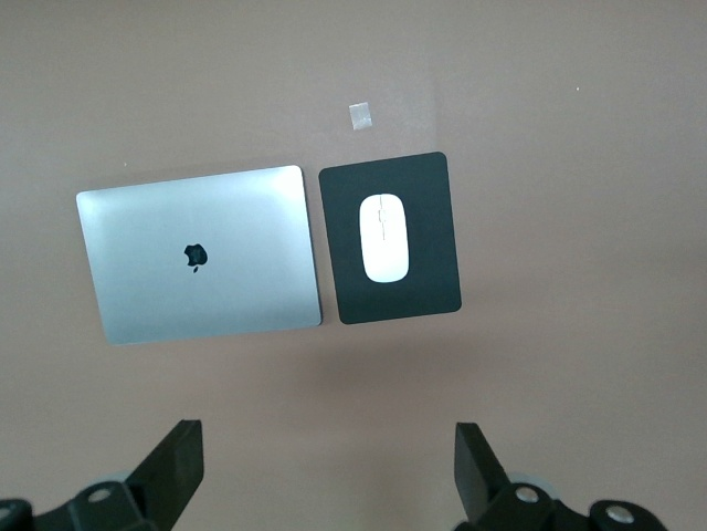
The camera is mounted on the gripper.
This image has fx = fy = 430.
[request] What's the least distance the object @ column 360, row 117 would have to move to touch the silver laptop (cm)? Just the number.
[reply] 8.5
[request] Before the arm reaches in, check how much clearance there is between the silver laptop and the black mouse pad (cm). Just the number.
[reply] 2.0
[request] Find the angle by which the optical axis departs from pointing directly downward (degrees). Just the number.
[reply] 10
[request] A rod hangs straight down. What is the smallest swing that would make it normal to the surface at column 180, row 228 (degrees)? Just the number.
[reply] 1
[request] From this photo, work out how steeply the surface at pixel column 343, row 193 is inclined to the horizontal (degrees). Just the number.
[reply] 1
